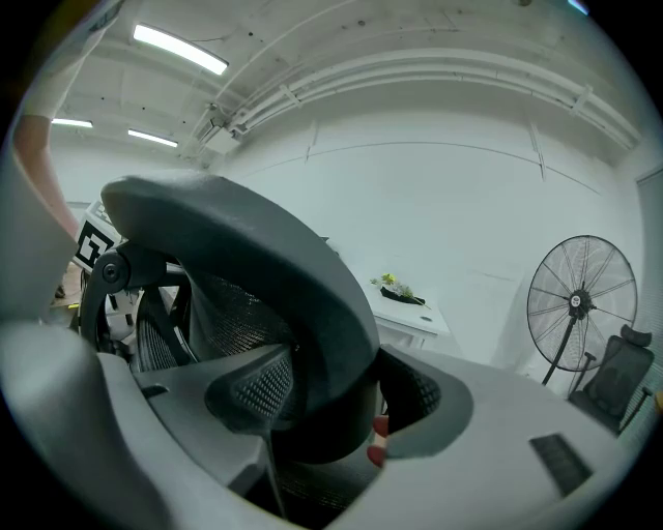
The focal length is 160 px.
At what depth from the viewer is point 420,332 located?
82.1 cm

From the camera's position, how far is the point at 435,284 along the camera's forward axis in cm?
125.8

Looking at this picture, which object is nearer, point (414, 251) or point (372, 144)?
point (414, 251)

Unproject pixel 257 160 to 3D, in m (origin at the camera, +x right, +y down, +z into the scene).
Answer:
(-1.505, -2.059, 2.687)

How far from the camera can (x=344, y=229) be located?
67.01 inches

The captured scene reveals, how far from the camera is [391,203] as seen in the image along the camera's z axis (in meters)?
1.47

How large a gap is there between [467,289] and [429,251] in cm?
49.0

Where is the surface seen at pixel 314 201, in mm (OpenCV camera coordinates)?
(-224, -781, 1920)

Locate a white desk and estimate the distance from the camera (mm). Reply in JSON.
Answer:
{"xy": [410, 310], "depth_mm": 1072}

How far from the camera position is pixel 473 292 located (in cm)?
109.4

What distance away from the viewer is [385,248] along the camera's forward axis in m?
1.48

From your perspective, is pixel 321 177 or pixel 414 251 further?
pixel 321 177

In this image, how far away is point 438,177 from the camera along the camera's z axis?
49.48 inches

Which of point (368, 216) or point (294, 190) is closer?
point (368, 216)

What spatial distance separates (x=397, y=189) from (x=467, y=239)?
821mm

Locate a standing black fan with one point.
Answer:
(580, 305)

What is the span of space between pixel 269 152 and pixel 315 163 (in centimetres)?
129.6

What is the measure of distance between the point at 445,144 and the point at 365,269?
161.7 centimetres

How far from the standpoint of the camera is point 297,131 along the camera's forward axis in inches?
87.28
